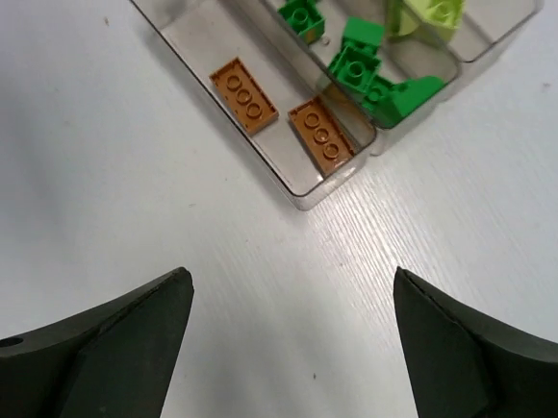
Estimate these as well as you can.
From this photo, how wide is the orange brick @ (253, 110) in cm?
Roughly 3 cm.

What depth would a depth sensor at the camera report for the orange brick @ (253, 110) in cm?
It's roughly 33 cm from the lens.

